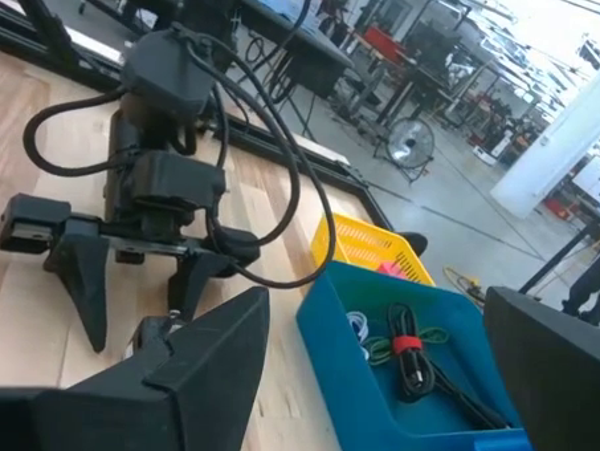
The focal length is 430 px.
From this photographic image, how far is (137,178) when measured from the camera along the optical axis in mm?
335

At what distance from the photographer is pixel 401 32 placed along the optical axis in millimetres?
4623

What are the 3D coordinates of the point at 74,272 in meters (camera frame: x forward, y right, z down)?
(0.313, -0.155, 0.033)

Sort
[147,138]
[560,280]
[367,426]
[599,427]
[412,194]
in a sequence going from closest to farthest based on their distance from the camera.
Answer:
[599,427], [367,426], [147,138], [560,280], [412,194]

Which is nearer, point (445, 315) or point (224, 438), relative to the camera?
point (224, 438)

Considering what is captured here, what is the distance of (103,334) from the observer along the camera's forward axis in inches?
11.98

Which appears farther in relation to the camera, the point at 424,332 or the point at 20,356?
the point at 424,332

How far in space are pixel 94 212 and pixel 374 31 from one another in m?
4.82

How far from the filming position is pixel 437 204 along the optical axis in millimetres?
4267

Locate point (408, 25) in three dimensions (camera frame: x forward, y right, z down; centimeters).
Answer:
(459.4, 118.3, -216.4)

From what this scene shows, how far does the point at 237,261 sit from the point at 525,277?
4232 mm

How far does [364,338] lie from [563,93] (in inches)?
203.69

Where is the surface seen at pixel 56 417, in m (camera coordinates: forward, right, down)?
(0.040, -0.021, 0.017)

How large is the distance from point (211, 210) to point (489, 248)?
165.18 inches

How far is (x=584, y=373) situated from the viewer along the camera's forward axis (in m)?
0.07

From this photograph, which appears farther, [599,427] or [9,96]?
[9,96]

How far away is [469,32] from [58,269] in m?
5.32

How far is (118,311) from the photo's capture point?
0.34 m

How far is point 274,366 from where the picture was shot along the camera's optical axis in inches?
14.81

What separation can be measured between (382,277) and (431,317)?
0.397ft

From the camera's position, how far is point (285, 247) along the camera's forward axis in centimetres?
53.7

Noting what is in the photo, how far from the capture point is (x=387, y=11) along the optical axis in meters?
4.55

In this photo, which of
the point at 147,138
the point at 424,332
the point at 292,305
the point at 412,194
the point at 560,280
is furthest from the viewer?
the point at 412,194
